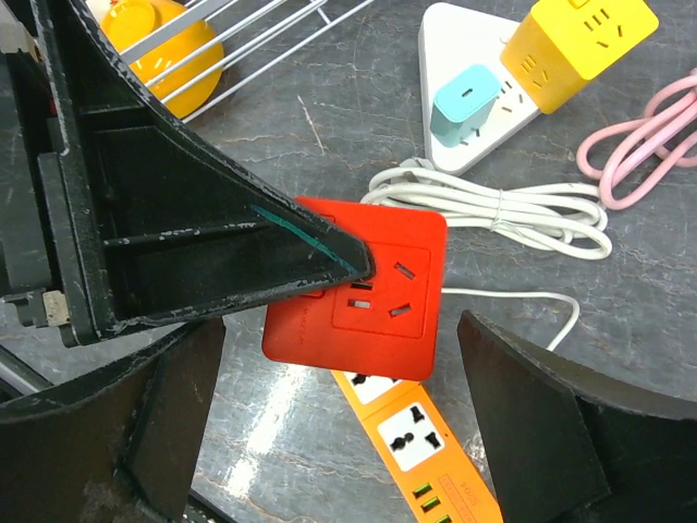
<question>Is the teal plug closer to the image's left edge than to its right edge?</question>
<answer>no</answer>
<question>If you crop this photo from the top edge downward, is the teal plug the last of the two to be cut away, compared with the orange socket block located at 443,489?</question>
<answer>no</answer>
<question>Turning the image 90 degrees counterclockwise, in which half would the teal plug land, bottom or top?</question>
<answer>top</answer>
